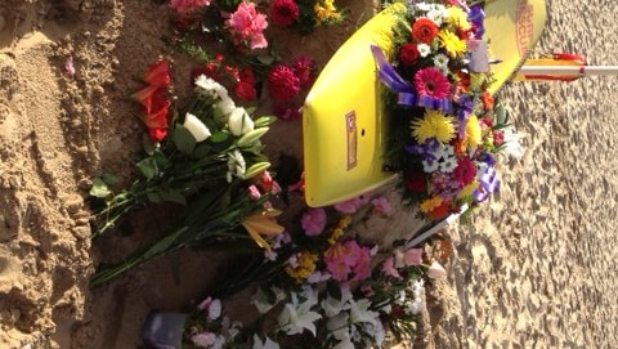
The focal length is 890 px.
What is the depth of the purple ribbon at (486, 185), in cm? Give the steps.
Edges: (486, 164), (478, 202)
Actual size ≈ 13.0 cm
Size in the image = √((486 − 478)² + (202 − 164)²) = 39 px
Distance from the camera = focal length × actual size / size in the image = 890 × 13.0 / 39 = 296.7 cm
